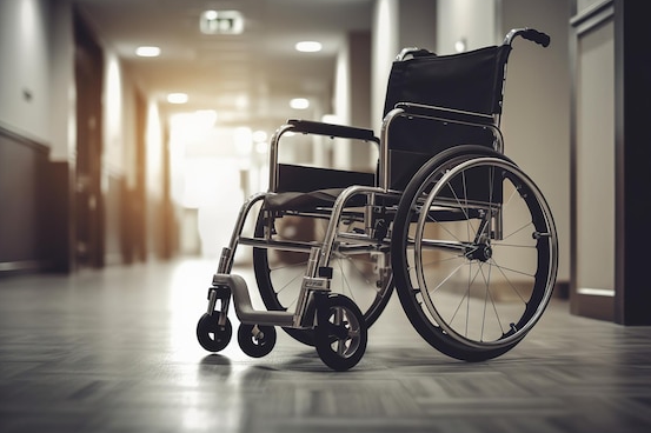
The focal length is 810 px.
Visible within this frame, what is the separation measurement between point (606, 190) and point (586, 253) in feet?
0.88

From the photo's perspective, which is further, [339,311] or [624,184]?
[624,184]

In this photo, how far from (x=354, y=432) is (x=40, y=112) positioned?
6440 millimetres

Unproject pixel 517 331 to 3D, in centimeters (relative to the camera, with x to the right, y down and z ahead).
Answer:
(48, 28, 202)

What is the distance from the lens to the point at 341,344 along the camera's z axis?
1850 mm

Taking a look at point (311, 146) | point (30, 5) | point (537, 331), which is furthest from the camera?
point (311, 146)

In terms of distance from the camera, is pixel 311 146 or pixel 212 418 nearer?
pixel 212 418

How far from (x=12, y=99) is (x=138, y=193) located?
540cm

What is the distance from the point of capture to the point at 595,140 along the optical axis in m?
3.12

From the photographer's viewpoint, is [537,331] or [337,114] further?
[337,114]

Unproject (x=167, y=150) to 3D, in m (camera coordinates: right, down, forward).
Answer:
(-2.80, -1.18, 14.44)

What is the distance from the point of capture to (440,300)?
4117 mm

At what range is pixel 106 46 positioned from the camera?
904cm

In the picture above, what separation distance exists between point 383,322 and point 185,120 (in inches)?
493

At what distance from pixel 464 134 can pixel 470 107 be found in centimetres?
15

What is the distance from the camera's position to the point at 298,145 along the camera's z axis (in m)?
16.6

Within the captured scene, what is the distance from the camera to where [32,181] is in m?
6.89

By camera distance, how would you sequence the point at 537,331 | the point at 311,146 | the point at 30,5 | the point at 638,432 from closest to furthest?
1. the point at 638,432
2. the point at 537,331
3. the point at 30,5
4. the point at 311,146

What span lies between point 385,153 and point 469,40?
2717 millimetres

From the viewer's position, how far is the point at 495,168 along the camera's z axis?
2097 mm

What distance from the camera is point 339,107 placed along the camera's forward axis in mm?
9296

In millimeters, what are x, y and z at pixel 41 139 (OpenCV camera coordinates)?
(-2465, -670, 7083)

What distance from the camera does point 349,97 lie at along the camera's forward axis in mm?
8296
